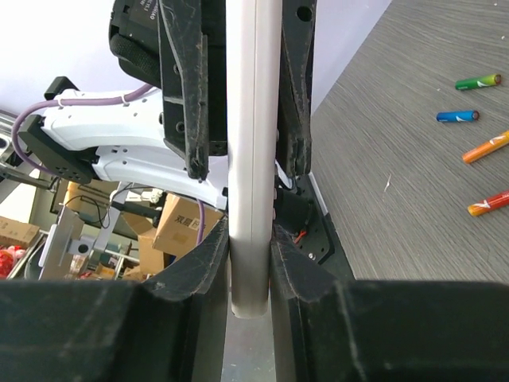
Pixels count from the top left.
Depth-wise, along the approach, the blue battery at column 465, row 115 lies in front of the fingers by 175 mm.
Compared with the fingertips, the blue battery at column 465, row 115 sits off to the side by 213 mm right.
